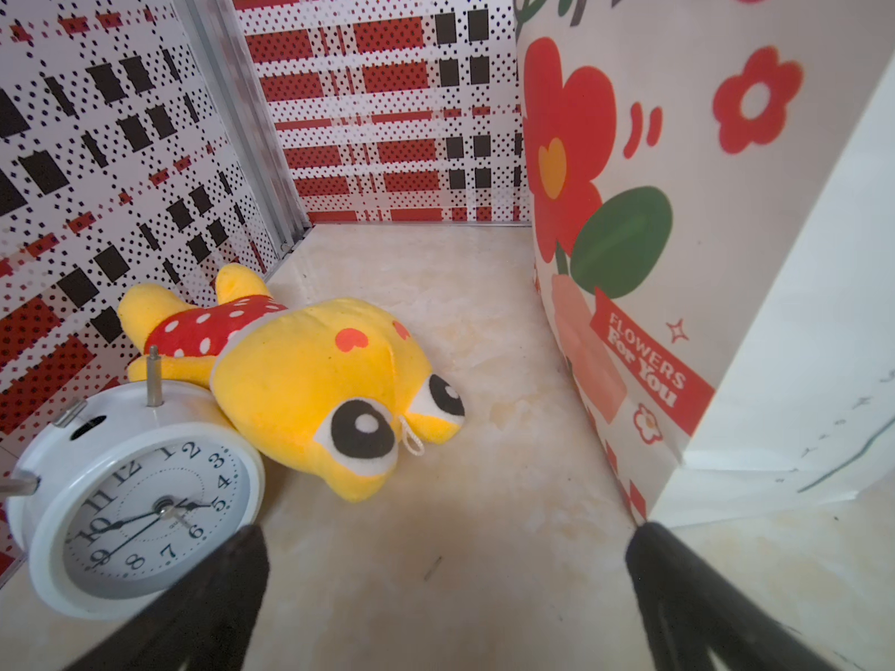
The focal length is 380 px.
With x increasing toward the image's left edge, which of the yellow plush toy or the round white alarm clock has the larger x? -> the round white alarm clock
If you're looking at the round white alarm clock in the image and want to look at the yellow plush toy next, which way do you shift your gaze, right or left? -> right
